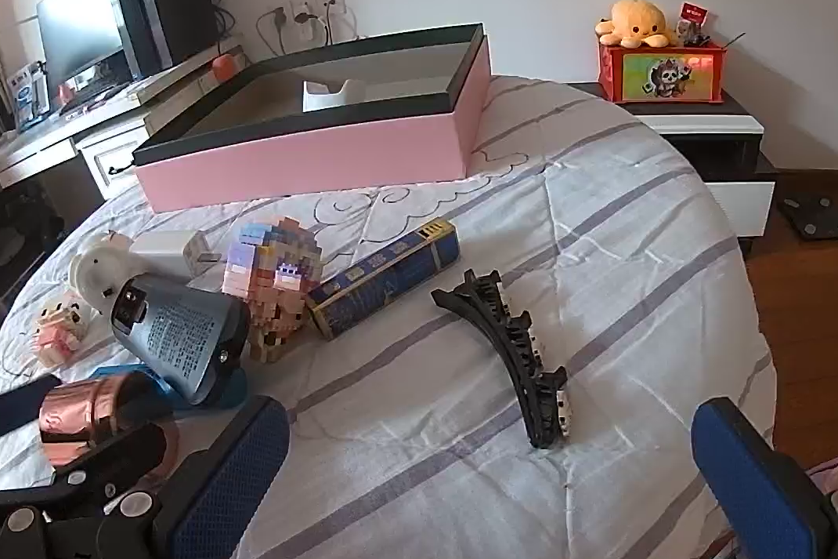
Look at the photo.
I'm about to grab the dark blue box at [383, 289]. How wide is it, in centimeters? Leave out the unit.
2.4
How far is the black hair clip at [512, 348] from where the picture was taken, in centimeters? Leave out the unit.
17.6
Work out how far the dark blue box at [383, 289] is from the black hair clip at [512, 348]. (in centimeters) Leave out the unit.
7.4
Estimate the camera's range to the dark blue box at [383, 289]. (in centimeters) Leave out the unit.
21.9
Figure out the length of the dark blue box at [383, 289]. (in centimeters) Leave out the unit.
8.0
